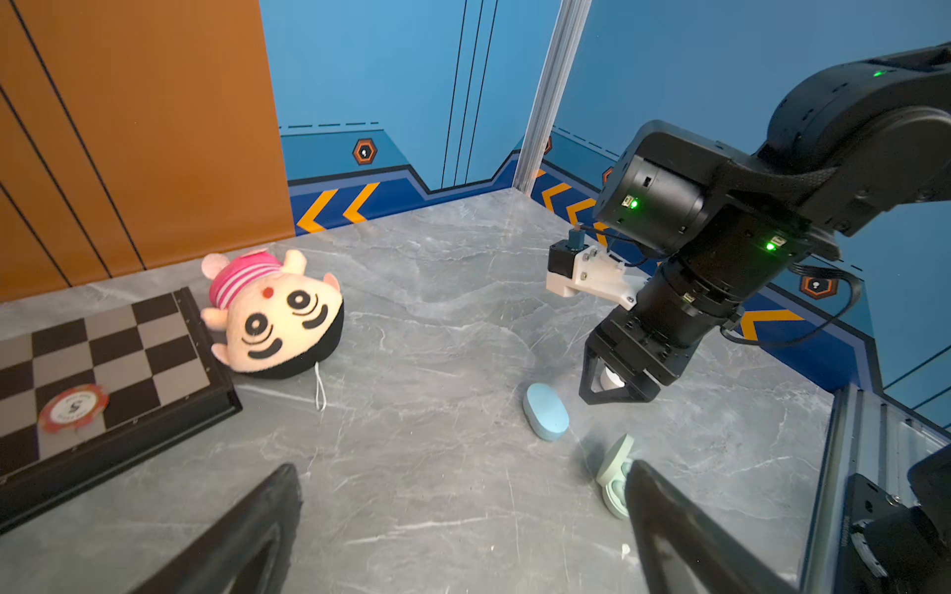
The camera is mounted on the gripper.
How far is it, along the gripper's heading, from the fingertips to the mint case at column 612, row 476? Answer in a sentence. Along the gripper's pointing direction, the mint case at column 612, row 476 lies ahead of the fingertips by 15.4 centimetres.
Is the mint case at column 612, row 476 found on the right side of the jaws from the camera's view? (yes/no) Yes.
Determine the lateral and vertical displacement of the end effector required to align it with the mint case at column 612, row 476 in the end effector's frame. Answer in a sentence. Aligning the claw with the mint case at column 612, row 476 in the tool frame takes 15.1 centimetres right and 21.4 centimetres down.
